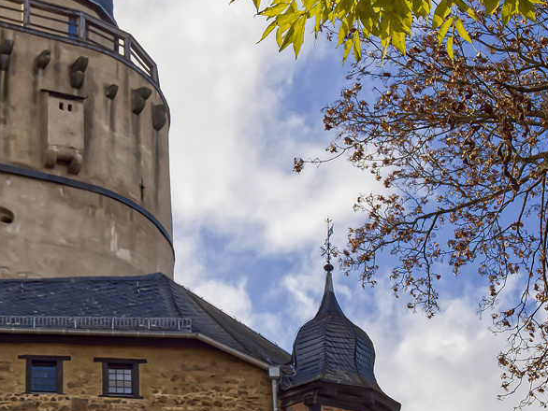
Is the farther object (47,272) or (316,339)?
(47,272)

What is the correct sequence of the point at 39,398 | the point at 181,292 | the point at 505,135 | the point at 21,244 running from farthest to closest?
the point at 21,244, the point at 181,292, the point at 39,398, the point at 505,135

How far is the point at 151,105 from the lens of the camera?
41669 millimetres

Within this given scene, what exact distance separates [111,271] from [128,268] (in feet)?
1.91

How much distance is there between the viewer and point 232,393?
27090 mm

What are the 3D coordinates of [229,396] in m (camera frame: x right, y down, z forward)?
(-0.73, 3.15, 27.04)

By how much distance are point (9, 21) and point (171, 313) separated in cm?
1376

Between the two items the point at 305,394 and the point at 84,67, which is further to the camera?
the point at 84,67

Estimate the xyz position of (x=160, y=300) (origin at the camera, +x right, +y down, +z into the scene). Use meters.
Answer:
(-2.06, 1.72, 29.67)

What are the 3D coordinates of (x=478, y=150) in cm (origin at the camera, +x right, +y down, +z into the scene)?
(132, -35, 1072)

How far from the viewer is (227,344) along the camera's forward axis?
27.7m

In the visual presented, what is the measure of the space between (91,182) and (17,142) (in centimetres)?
199

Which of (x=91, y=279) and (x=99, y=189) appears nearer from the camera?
(x=91, y=279)

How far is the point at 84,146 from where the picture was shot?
128 ft

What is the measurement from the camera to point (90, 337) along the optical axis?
2716 cm

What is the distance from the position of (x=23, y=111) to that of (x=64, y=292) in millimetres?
9855

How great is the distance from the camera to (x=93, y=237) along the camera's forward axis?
38088mm

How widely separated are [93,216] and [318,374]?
12.7 metres

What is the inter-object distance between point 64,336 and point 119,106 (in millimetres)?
14193

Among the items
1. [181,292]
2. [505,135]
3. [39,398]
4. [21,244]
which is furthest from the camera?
[21,244]

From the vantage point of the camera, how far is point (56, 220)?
123ft

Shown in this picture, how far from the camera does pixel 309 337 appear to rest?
28239 millimetres

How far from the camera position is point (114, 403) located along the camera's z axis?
87.3 ft
